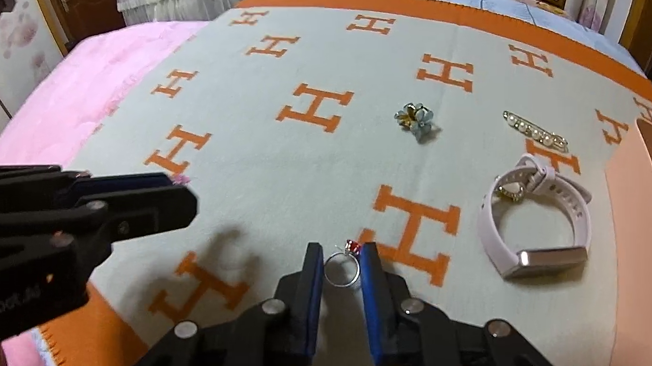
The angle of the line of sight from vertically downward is 36°.
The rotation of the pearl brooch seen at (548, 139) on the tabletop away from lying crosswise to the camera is 37°.
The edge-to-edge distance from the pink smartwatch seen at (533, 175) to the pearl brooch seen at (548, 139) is 4.3 centimeters.
